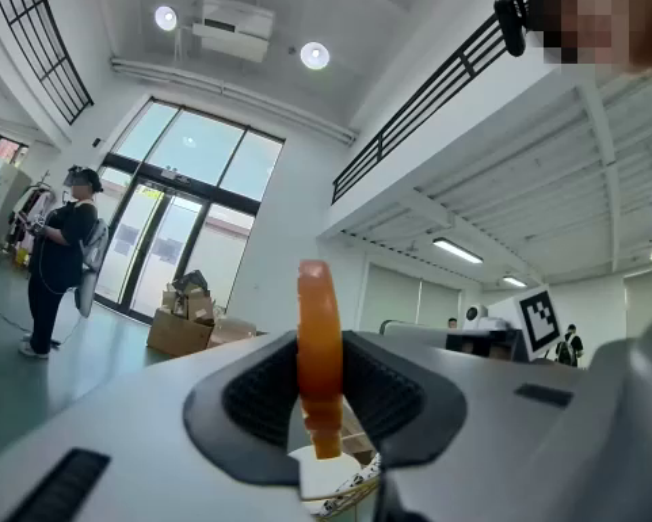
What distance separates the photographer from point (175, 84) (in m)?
2.85

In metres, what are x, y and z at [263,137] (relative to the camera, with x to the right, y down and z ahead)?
(-1.393, -2.760, 3.957)

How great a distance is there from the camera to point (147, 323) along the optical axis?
8.919 ft

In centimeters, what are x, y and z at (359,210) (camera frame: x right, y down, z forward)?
(45.7, -66.2, 265.3)

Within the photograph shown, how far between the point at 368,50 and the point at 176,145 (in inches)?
168.35

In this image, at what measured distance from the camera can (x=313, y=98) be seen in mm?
3937

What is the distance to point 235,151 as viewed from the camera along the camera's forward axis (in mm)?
3650

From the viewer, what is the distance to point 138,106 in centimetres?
266.2

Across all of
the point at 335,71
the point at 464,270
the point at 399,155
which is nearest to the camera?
the point at 399,155

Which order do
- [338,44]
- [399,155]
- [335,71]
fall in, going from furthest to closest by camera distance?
[335,71] > [338,44] > [399,155]

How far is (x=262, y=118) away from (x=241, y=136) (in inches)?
23.53

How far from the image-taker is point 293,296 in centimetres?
350.6

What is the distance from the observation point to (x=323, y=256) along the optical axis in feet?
12.54

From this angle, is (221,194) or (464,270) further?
(464,270)

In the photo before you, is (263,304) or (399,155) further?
(263,304)

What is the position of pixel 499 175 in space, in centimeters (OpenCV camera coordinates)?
(178.5, -80.6, 163.2)

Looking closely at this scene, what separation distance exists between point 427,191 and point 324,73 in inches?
139.12

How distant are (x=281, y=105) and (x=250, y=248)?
3.02 metres

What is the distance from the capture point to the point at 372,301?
4.13 meters

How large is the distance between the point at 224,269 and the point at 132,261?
169.3 centimetres

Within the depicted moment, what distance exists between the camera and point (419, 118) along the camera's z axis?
1.94 meters

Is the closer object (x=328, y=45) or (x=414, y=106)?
(x=414, y=106)

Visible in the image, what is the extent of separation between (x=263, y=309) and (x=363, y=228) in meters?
2.22
